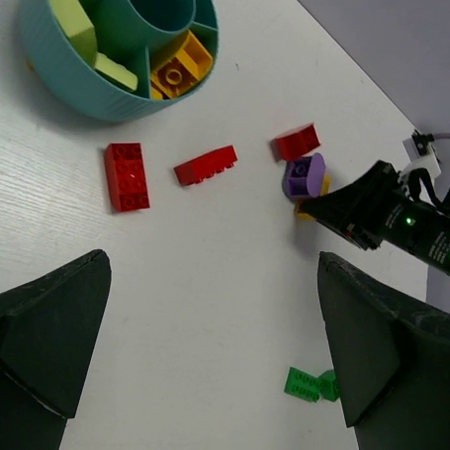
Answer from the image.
The sideways correction needed to align the end effector with the purple brick @ (305, 172) is 10.7cm right.
To reach the yellow brick @ (71, 17), the hand has to go left.
In the photo, the green brick @ (305, 386) is found to the right of the gripper.
